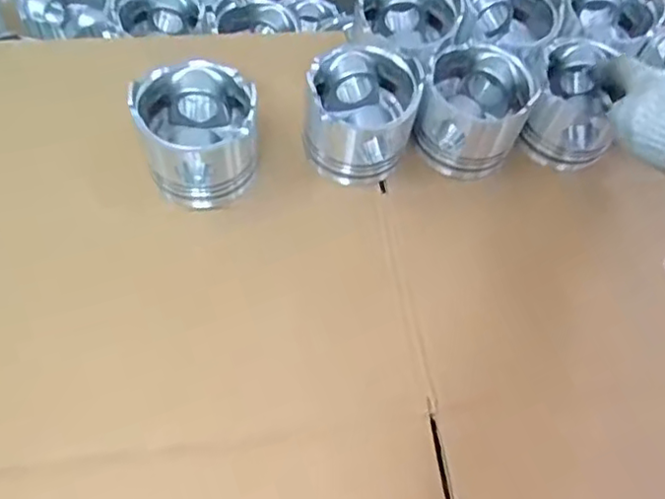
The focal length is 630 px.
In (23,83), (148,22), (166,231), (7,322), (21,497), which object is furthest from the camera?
(148,22)

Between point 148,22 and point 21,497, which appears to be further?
point 148,22

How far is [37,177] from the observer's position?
0.570 metres

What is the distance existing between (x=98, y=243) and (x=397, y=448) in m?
0.295

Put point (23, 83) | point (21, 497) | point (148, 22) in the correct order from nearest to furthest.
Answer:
point (21, 497) → point (23, 83) → point (148, 22)

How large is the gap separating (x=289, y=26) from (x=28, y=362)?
1.368ft

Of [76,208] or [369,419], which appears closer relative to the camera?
[369,419]

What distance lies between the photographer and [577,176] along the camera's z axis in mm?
599

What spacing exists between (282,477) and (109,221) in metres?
0.259

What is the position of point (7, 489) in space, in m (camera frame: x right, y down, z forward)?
(-0.219, 0.162, 0.427)

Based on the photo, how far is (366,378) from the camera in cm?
47.8

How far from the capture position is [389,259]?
0.520 m

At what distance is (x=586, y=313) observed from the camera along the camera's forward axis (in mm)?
507

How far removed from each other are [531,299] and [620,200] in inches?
5.90

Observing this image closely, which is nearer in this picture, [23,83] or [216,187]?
[216,187]

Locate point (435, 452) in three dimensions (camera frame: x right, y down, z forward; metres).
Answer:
(0.073, 0.143, 0.442)

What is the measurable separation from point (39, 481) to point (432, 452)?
0.271m

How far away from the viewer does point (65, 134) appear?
23.47 inches

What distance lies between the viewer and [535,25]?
0.597 meters

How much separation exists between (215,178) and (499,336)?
0.262 meters

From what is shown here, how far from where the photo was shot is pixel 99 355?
1.586ft

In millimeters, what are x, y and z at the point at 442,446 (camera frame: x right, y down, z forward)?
(78, 139, 443)

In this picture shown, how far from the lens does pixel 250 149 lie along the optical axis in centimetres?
51.3
